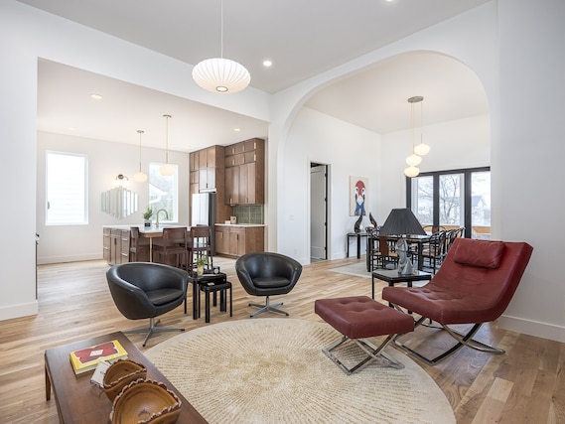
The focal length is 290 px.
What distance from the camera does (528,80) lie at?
3015 millimetres

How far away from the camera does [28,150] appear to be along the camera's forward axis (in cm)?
324

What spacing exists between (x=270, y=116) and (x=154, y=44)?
7.94ft

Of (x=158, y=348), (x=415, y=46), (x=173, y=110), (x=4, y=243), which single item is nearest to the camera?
(x=158, y=348)

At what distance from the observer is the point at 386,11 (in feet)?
11.3

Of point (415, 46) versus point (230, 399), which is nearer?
point (230, 399)

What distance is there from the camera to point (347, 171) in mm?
7784

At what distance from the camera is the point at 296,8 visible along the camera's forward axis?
11.0 ft

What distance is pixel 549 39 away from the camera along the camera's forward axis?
2914 mm

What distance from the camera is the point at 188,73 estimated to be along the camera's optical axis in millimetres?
4625

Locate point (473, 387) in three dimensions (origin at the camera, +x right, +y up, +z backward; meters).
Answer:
(1.30, -1.20, -2.08)

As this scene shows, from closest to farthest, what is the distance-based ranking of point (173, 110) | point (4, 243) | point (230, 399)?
point (230, 399) → point (4, 243) → point (173, 110)

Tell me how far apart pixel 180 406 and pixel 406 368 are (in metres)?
1.85

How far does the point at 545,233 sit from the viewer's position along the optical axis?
2.94m

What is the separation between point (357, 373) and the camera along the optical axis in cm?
221

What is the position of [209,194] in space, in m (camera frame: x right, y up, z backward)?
(-2.02, 0.49, -7.96)

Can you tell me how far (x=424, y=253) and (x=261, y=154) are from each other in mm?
4160

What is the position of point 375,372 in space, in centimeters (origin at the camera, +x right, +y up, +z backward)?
(69, -120, -223)

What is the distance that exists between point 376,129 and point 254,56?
500 cm

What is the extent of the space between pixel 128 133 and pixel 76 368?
20.8 ft

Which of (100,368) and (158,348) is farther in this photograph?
(158,348)

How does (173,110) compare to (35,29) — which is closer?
(35,29)

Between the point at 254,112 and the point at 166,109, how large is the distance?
1.60 metres
